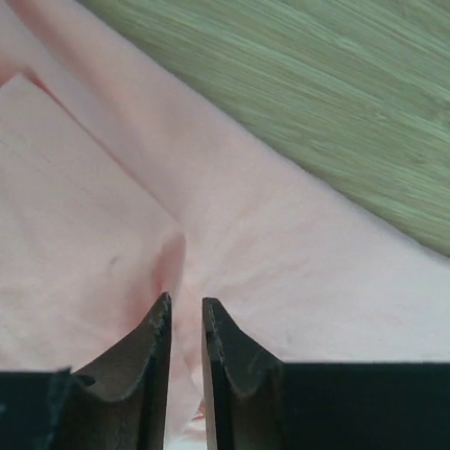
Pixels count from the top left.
> Quick one: lateral offset from the jaws to the cloth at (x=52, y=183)?
57 millimetres to the left
